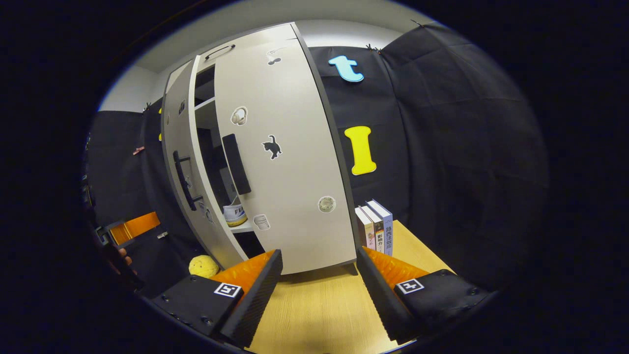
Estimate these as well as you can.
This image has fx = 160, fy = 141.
depth of pixel x=351, y=158
In mm, please. Leave out the unit. 838
which one is more distant pixel x=342, y=224 or pixel x=215, y=153 pixel x=215, y=153
From where this photo was taken, how far away is pixel x=385, y=262 in mm? Leave out the unit. 97
Is pixel x=342, y=221 nearer to the camera than pixel x=439, y=189, or the other way round? pixel x=342, y=221
